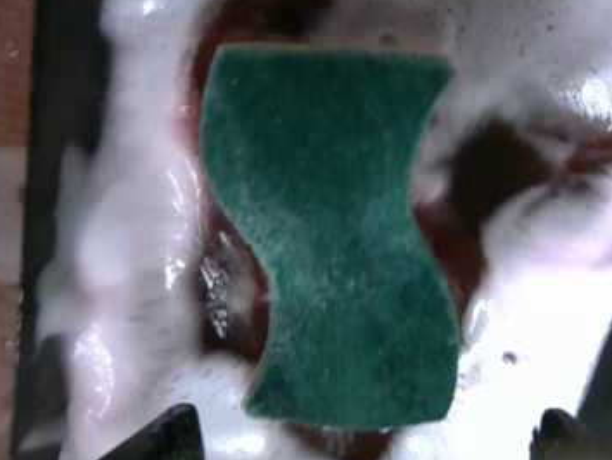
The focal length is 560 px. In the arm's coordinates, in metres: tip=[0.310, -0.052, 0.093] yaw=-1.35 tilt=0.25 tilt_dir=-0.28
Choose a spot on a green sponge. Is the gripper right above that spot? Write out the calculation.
Green sponge: pixel (332, 237)
Spot straight below the gripper: (335, 292)
Offset right in the image ≈ 0.000 m
Offset up in the image ≈ 0.017 m
Image right, in the arm's axes = (cos(yaw), sin(yaw)) = (cos(-1.35), sin(-1.35)) = (0.219, -0.976)
Image up, in the arm's axes = (-sin(yaw), cos(yaw)) = (0.976, 0.219)
Move = offset right × image right + offset up × image up = 0.000 × (0.219, -0.976) + 0.017 × (0.976, 0.219) = (0.017, 0.004) m
Target = tip + move = (0.310, -0.052) + (0.017, 0.004) = (0.327, -0.048) m
Length of the move = √(0.017² + 0.004²) = 0.017 m
Lined up (within 0.02 m)? 0.017 < 0.02, so yes
